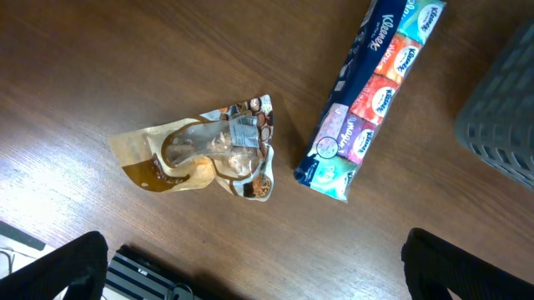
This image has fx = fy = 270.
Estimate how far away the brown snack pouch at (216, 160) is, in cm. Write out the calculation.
Actual size ≈ 17.7 cm
Opposite edges: (134, 182), (270, 146)
Size in the image = sqrt((270 - 134)^2 + (182 - 146)^2) = 141 px
Distance = focal length * actual size / size in the image = 270 * 17.7 / 141 = 33.9 cm
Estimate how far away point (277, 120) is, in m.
0.386
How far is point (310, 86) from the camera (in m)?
0.379
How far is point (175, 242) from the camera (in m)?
0.413
